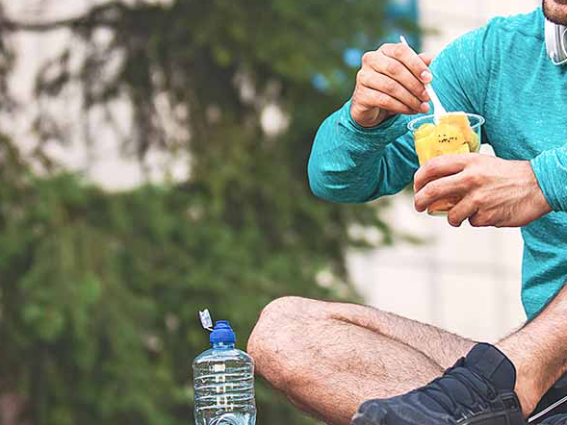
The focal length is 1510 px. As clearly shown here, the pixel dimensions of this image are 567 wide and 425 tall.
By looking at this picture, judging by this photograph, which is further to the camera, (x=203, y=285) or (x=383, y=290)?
(x=383, y=290)

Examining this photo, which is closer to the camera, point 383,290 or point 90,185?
point 90,185

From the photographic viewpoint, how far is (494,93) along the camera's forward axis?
10.5 feet

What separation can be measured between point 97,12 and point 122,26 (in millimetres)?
170

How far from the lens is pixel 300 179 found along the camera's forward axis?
715 cm

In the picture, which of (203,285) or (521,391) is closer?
(521,391)

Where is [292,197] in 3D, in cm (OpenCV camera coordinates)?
(4, -7, 708)

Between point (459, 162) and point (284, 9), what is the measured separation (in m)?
4.27

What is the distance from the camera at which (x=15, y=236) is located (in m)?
6.46

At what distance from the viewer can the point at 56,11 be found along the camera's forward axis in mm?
8179

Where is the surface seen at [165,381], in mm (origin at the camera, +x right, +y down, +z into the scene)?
(-507, 724, 6530)

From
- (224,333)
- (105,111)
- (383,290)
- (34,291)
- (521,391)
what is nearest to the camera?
(521,391)

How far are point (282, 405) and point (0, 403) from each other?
49.5 inches

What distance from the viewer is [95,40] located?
7.49 m

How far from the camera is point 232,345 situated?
3126 mm

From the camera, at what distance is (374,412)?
240cm

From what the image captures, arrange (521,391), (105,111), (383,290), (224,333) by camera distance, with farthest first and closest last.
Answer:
1. (383,290)
2. (105,111)
3. (224,333)
4. (521,391)

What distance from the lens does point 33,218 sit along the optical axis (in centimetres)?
655

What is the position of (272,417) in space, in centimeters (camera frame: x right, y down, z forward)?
(-5, 94, 693)

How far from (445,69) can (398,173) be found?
26 cm

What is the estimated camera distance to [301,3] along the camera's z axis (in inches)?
271

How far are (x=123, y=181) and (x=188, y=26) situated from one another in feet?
3.11

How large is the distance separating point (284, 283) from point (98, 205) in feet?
2.95
